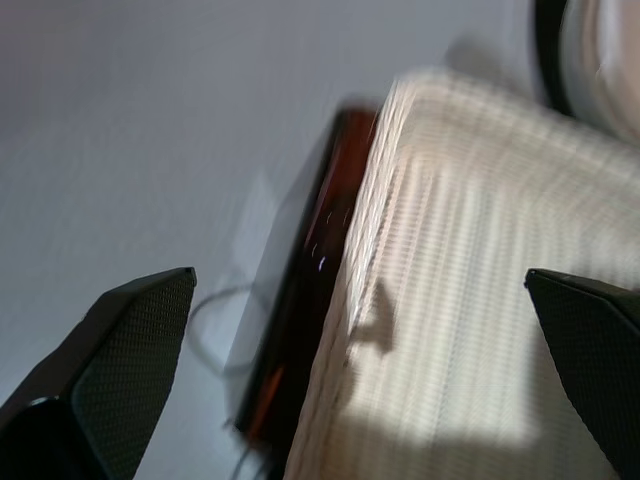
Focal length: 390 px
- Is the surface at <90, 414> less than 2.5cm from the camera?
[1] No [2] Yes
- 1
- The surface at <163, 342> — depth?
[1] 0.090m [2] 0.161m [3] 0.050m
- 1
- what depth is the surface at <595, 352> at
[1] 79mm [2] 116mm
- 1
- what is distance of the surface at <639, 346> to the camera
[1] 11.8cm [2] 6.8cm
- 2
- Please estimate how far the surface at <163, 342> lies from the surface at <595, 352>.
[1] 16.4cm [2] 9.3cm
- 2
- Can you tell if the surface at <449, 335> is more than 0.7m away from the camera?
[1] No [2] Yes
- 1
